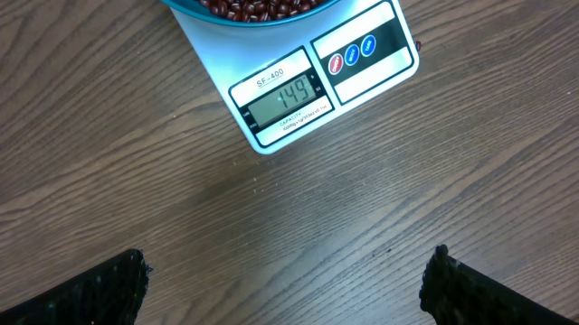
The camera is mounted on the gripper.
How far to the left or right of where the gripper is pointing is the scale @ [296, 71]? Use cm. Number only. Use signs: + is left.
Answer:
-0.4
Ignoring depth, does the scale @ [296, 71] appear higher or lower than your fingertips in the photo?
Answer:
higher
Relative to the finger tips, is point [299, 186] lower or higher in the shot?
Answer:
higher
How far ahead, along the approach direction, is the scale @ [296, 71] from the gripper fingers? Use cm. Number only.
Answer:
16.7
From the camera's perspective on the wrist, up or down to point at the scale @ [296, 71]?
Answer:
up
